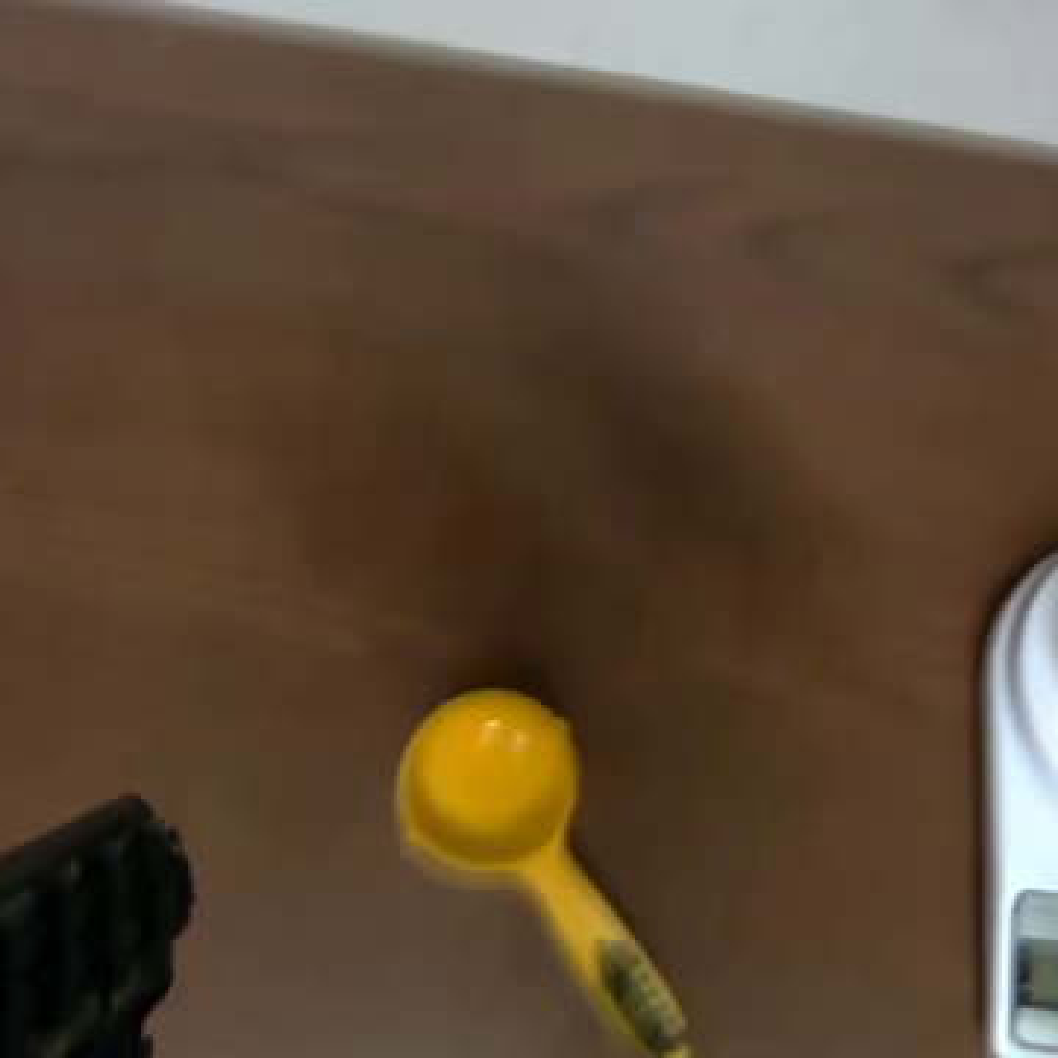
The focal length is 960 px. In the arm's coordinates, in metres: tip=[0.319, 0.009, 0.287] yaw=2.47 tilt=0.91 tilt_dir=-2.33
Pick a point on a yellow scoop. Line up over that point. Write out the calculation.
Yellow scoop: at (489, 765)
Going straight down, the gripper lands at: (548, 956)
Error right in the picture: about -0.026 m
Error up in the picture: about 0.067 m
Picture right, in the arm's axes = (cos(yaw), sin(yaw)) = (cos(2.47), sin(2.47)) = (-0.783, 0.622)
Picture up, in the arm's axes = (-sin(yaw), cos(yaw)) = (-0.622, -0.783)
Move = error right * picture right + error up * picture up = -0.026 * (-0.783, 0.622) + 0.067 * (-0.622, -0.783) = (-0.021, -0.069) m
Target = tip + move = (0.319, 0.009) + (-0.021, -0.069) = (0.298, -0.060) m
Length of the move = sqrt((-0.021)^2 + (-0.069)^2) = 0.072 m
Already lined up (within 0.02 m)? 0.072 >= 0.02, so no
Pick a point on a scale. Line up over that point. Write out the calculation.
Scale: at (1050, 774)
Going straight down, the gripper lands at: (548, 956)
Error right in the picture: about 0.195 m
Error up in the picture: about 0.068 m
Picture right, in the arm's axes = (cos(yaw), sin(yaw)) = (cos(2.47), sin(2.47)) = (-0.783, 0.622)
Picture up, in the arm's axes = (-sin(yaw), cos(yaw)) = (-0.622, -0.783)
Move = error right * picture right + error up * picture up = 0.195 * (-0.783, 0.622) + 0.068 * (-0.622, -0.783) = (-0.195, 0.068) m
Target = tip + move = (0.319, 0.009) + (-0.195, 0.068) = (0.124, 0.077) m
Length of the move = sqrt((-0.195)^2 + 0.068^2) = 0.207 m
Already lined up (within 0.02 m)? 0.207 >= 0.02, so no
